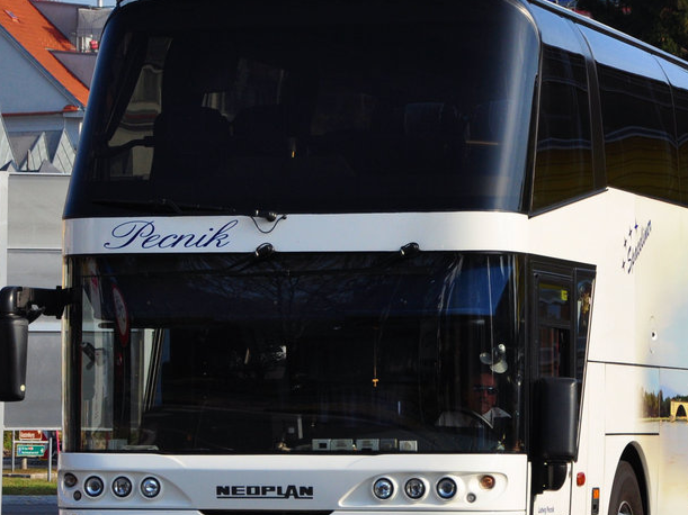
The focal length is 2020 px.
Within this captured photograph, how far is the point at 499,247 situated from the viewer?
1092cm

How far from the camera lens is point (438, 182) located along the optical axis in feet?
36.0

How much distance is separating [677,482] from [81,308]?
4639 millimetres

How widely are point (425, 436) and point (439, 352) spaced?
46 cm

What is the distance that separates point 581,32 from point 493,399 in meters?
2.90

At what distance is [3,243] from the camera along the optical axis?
2207 centimetres

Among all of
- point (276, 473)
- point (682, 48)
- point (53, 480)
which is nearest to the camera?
point (276, 473)

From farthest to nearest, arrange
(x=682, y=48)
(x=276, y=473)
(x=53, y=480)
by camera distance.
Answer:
(x=682, y=48) → (x=53, y=480) → (x=276, y=473)

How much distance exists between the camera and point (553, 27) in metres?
12.0

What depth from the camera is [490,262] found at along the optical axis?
1092 cm

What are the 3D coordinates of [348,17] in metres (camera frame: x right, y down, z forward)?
(0.03, -1.37, 11.57)

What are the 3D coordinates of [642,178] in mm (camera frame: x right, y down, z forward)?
(1974, -525, 13336)

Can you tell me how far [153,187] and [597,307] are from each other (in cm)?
289

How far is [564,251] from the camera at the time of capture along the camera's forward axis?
38.4ft

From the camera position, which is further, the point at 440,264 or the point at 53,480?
the point at 53,480

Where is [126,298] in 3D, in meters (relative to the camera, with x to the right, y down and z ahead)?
(-1.21, 0.23, 11.26)

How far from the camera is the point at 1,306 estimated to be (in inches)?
454

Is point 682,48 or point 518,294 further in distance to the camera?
point 682,48

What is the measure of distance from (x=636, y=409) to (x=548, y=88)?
97.1 inches

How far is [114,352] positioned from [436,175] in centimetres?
203

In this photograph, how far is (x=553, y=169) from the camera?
37.9 ft

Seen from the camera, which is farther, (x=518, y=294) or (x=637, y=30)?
(x=637, y=30)

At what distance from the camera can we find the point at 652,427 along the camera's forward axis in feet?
43.4
